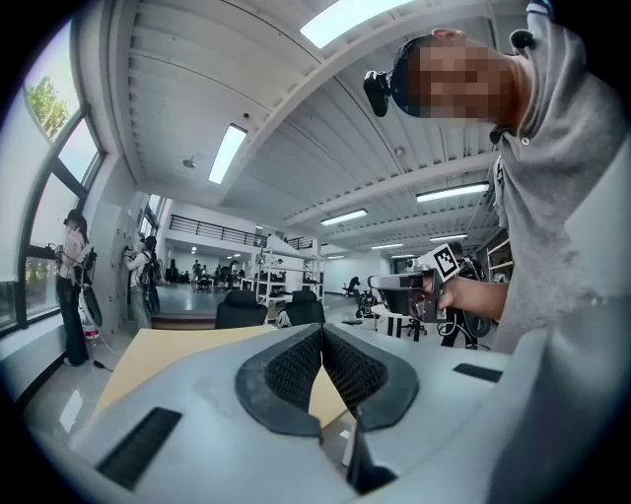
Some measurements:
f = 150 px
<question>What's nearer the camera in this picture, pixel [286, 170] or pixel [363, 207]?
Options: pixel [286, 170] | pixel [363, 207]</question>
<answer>pixel [286, 170]</answer>
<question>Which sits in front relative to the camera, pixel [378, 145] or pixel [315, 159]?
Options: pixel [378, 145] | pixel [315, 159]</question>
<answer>pixel [378, 145]</answer>
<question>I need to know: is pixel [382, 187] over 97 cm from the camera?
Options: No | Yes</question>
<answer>Yes</answer>
